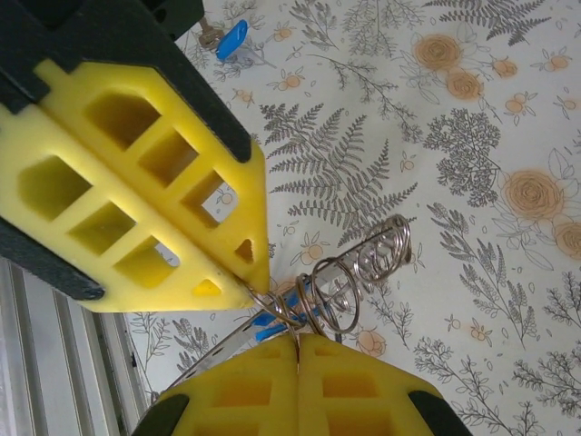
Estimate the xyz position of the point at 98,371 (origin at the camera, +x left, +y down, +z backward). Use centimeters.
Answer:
(13.7, 10.8, -24.6)

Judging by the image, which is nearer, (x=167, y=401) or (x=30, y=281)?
(x=167, y=401)

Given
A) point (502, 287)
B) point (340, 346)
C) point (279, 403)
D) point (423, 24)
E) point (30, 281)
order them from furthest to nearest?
point (423, 24), point (30, 281), point (502, 287), point (340, 346), point (279, 403)

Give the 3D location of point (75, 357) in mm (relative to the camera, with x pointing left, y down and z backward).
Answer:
(155, 99, -250)

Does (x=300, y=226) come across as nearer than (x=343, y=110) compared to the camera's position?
Yes

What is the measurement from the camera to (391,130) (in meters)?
0.287

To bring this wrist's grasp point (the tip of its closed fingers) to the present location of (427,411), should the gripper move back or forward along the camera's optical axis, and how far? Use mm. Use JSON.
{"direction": "back", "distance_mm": 36}

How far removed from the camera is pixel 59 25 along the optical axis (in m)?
0.060

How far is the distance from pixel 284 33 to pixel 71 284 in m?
0.325

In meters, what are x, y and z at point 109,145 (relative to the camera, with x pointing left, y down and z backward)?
(0.035, -0.014, -0.067)

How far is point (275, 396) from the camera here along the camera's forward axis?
0.206 feet

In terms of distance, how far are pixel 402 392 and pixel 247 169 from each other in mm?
53

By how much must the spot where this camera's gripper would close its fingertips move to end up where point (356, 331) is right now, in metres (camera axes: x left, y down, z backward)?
(-0.041, 0.040, -0.144)

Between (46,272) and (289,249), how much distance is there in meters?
0.198

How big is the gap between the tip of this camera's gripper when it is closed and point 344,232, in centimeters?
17.3

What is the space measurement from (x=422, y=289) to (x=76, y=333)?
0.249 m

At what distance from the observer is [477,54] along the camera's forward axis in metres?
0.305

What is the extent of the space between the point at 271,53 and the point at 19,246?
306mm

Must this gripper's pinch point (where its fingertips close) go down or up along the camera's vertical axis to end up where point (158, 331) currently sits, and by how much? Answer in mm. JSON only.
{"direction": "down", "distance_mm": 44}

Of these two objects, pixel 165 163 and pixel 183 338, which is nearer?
pixel 165 163

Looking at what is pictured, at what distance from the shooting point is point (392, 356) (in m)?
0.230

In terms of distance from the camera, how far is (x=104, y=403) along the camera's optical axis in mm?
238

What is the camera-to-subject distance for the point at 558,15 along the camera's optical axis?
1.021 ft

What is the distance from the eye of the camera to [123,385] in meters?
0.245

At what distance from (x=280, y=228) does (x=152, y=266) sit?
0.611ft

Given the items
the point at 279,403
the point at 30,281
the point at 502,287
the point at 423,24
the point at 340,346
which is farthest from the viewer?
the point at 423,24

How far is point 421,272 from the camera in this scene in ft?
0.807
